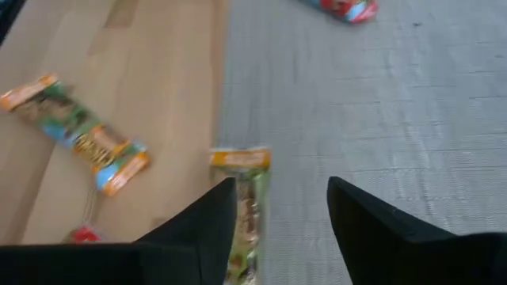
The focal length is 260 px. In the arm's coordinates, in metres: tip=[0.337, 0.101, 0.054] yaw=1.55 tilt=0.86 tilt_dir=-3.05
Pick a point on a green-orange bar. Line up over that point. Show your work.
Green-orange bar: at (247, 207)
Going straight down, the gripper lands at: (286, 221)
Error right in the image ≈ -0.024 m
Error up in the image ≈ 0.005 m
Image right, in the arm's axes = (cos(yaw), sin(yaw)) = (cos(1.55), sin(1.55)) = (0.021, 1.000)
Image up, in the arm's axes = (-sin(yaw), cos(yaw)) = (-1.000, 0.021)
Move = error right × image right + error up × image up = -0.024 × (0.021, 1.000) + 0.005 × (-1.000, 0.021) = (-0.006, -0.024) m
Goal = tip + move = (0.337, 0.101) + (-0.006, -0.024) = (0.331, 0.077) m
Distance to move = √((-0.006)² + (-0.024)²) = 0.025 m
Lined up to begin with (within 0.02 m)? 0.025 ≥ 0.02, so no
